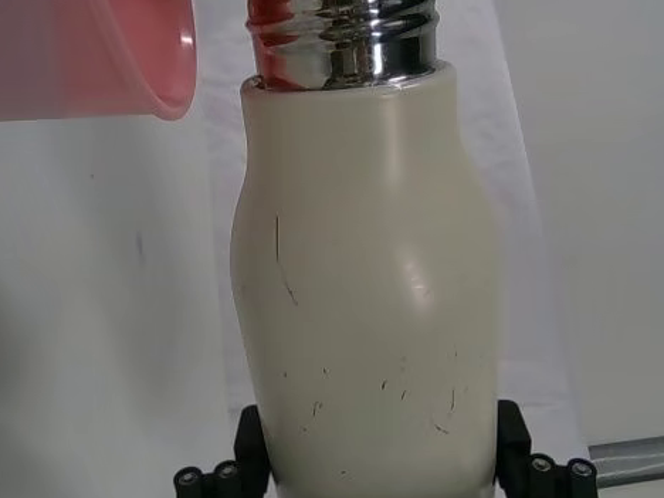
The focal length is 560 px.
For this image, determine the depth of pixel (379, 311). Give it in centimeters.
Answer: 12.3 centimeters.
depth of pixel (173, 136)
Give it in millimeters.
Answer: 407 millimeters.
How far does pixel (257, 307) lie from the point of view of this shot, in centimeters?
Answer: 13.5 centimeters.
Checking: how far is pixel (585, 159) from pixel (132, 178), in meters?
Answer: 0.532 meters.
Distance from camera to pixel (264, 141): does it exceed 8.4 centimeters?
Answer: Yep.
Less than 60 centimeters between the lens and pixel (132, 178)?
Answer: Yep.
